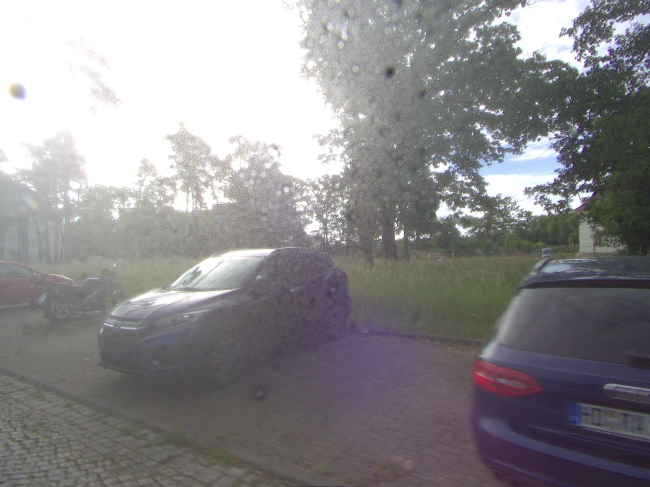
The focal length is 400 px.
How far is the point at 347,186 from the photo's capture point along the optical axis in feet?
78.1

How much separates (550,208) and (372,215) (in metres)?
9.90

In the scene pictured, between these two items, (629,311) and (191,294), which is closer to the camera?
(629,311)

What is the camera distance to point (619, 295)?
2213mm

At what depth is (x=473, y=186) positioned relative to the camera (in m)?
26.8

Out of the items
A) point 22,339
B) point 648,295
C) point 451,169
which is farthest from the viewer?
point 451,169

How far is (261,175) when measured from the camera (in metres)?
57.8

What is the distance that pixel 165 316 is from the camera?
14.3 feet

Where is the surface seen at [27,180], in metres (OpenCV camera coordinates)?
(-58.33, -11.90, 77.31)

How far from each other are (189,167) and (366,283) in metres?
50.8

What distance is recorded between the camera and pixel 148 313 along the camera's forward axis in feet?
14.4

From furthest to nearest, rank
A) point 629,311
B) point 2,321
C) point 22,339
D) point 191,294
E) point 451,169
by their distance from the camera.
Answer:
1. point 451,169
2. point 2,321
3. point 22,339
4. point 191,294
5. point 629,311

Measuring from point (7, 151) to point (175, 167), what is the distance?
2390 cm

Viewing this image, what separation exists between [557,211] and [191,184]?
158 feet

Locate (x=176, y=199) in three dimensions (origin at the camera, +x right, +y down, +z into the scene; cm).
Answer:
(-2942, -839, 7828)

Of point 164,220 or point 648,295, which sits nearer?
point 648,295

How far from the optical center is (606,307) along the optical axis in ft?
7.99

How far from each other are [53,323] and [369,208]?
59.3ft

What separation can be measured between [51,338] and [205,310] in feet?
17.2

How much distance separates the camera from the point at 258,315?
5113 millimetres

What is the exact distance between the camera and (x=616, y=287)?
7.48 feet

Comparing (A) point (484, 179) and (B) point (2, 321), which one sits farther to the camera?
(A) point (484, 179)

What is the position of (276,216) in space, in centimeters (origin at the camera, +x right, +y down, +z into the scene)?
(-734, -391, 6009)
